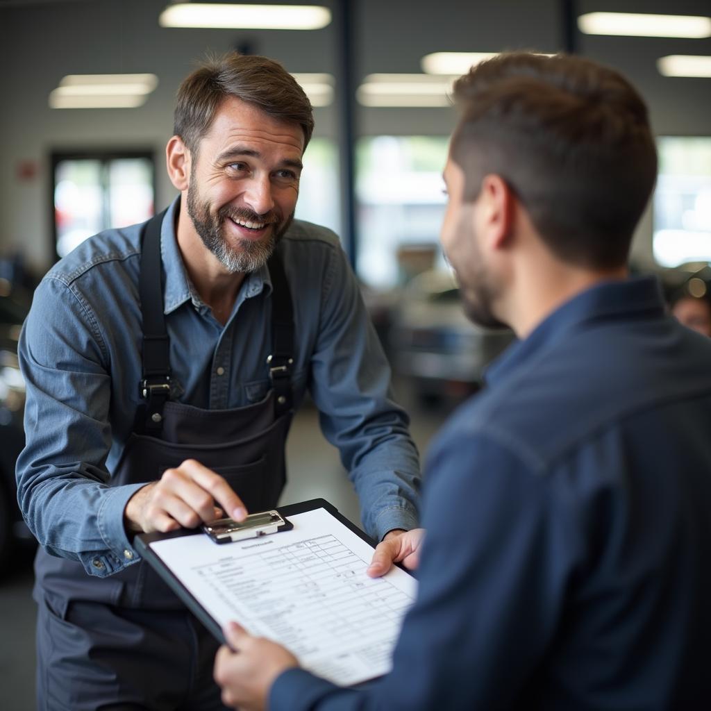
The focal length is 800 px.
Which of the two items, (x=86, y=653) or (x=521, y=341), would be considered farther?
(x=86, y=653)

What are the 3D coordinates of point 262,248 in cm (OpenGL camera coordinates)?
(-20, 23, -174)

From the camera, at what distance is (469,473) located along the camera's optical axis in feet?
2.52

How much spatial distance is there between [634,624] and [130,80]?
12926 mm

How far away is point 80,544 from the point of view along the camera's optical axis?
1.41 metres

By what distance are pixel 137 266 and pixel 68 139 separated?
12.4 metres

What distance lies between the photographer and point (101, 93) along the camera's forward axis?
41.8 ft

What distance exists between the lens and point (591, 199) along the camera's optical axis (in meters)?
0.89

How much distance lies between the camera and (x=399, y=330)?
6.77 m

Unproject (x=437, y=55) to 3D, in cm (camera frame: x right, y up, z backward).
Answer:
(111, 405, -1080)

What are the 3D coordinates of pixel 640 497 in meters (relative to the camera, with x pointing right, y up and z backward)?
(0.27, -0.14, -0.76)

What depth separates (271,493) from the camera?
1901mm

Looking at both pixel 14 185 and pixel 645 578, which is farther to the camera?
pixel 14 185

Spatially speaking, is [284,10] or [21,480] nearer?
[21,480]

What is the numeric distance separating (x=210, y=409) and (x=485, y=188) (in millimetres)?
1000

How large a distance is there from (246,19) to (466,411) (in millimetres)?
10241

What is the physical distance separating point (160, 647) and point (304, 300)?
2.69 ft

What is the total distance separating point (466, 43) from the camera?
1061 centimetres

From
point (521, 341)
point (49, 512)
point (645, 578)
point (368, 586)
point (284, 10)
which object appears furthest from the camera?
point (284, 10)

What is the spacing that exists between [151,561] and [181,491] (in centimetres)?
11

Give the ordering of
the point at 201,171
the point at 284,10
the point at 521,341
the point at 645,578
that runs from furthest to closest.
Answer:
the point at 284,10 → the point at 201,171 → the point at 521,341 → the point at 645,578

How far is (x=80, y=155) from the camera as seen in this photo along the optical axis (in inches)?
508

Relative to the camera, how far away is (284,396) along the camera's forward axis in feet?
6.04
